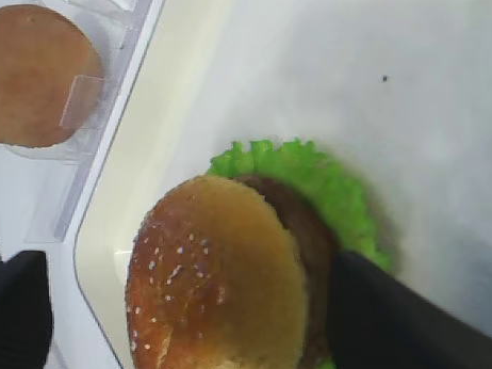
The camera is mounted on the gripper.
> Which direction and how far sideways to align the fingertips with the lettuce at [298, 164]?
4.5 cm to the right
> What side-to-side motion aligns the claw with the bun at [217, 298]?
0.9 cm to the right
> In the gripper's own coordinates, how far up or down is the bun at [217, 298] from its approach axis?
3.4 cm down
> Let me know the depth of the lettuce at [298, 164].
21.5 cm
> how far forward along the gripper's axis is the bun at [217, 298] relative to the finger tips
3.9 cm
